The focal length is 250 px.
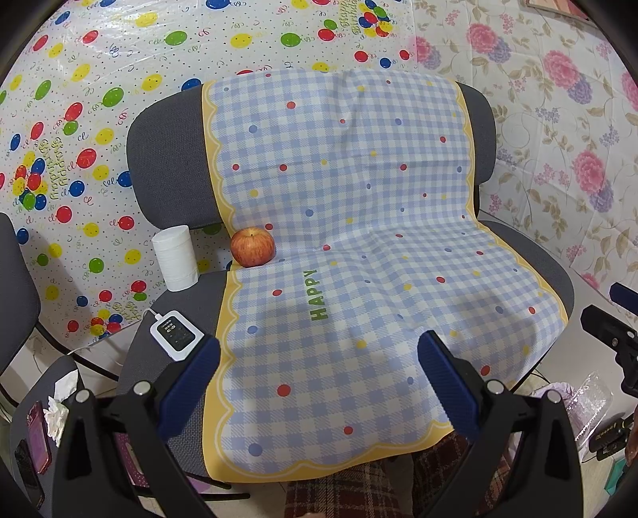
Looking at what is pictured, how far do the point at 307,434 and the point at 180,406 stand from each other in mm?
188

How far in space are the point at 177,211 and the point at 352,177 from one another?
33.4 centimetres

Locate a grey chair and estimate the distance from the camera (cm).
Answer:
[167, 159], 35.0 cm

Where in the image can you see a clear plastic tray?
(590,402)

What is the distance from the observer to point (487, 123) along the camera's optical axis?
425 mm

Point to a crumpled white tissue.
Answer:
[55, 411]

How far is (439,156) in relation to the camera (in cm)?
44.9

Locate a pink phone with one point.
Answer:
(37,438)

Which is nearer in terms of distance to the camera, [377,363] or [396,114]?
[377,363]

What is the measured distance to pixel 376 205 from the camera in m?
0.488

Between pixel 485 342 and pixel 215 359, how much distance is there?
314mm

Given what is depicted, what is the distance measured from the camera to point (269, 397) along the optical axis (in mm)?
242

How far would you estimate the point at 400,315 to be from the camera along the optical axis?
0.994 ft

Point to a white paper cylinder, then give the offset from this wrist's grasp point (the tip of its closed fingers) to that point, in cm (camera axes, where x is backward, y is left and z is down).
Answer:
(176,258), offset (-24.4, 24.5, -5.2)

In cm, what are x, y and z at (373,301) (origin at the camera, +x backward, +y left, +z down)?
(-32.1, -7.4, 4.4)

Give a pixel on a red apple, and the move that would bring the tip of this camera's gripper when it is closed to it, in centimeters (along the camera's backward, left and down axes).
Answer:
[253, 247], offset (-28.5, 11.3, -7.1)

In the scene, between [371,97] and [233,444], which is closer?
[233,444]

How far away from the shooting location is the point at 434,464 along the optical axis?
25.9 centimetres

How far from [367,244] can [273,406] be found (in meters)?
0.344

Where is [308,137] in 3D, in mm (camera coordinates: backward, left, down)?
(-375, 16, -223)

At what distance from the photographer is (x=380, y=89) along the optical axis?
381 millimetres

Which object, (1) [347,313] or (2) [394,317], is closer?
(2) [394,317]

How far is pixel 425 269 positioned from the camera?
0.375 metres
